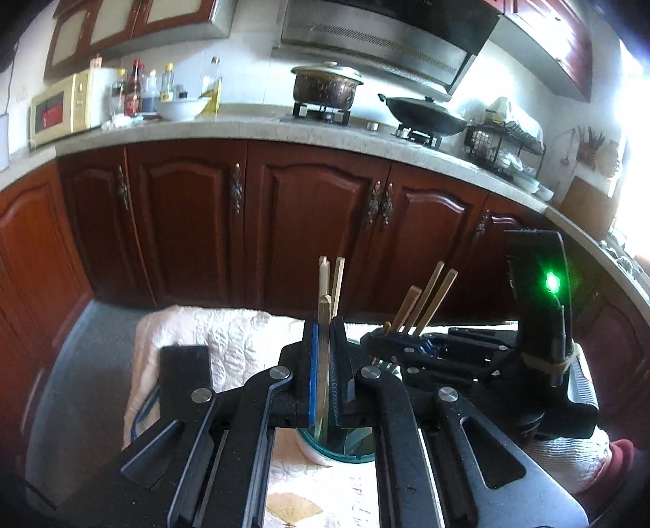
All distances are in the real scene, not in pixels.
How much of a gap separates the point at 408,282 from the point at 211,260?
70.8cm

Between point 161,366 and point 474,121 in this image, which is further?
point 474,121

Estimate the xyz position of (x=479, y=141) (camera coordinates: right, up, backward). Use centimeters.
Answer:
(84.3, 66.4, -102.2)

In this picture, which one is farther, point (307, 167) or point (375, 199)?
point (375, 199)

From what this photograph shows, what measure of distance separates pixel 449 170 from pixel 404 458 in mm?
765

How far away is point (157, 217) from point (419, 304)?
0.771 metres

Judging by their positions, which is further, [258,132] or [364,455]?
[258,132]

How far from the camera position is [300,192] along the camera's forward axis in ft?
2.200

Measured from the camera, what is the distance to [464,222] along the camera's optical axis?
768mm

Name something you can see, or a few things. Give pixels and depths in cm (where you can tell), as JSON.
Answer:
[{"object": "teal glass cup", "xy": [345, 451]}, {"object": "pale flat wooden stick", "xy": [325, 313]}, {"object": "quilted cloth", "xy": [227, 341], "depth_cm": 30.7}, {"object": "flat black slab", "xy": [185, 366], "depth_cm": 27.1}]

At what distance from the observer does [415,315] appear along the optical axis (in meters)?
0.206

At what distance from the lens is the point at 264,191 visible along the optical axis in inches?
25.79

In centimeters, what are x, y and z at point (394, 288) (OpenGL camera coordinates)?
(27.2, -8.7, -91.2)

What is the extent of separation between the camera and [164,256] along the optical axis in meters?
0.739

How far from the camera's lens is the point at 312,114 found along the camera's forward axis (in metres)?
0.764

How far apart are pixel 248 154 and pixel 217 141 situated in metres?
0.091

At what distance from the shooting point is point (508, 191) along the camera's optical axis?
68.0cm

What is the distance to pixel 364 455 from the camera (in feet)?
0.526
